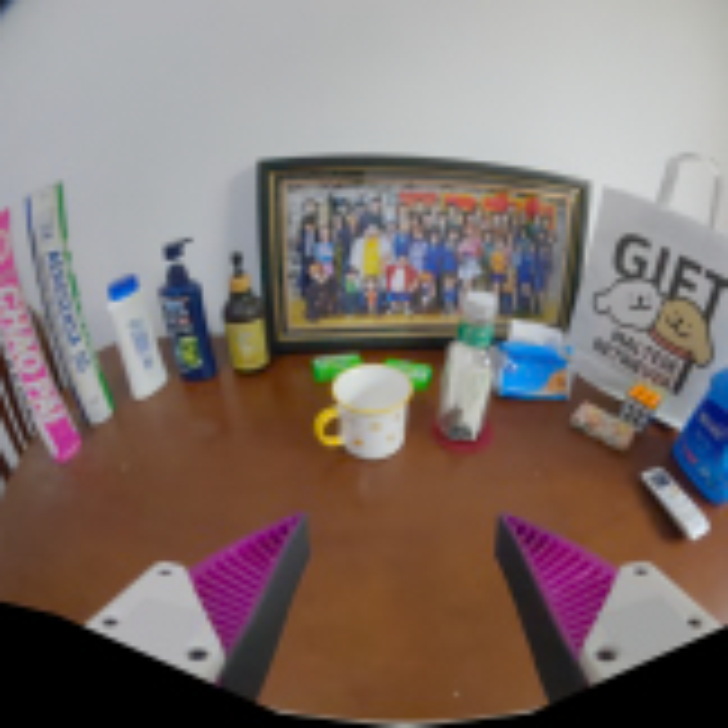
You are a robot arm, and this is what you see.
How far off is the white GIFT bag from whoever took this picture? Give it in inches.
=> 18.4
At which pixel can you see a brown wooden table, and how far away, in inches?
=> column 352, row 546, 15.3 inches
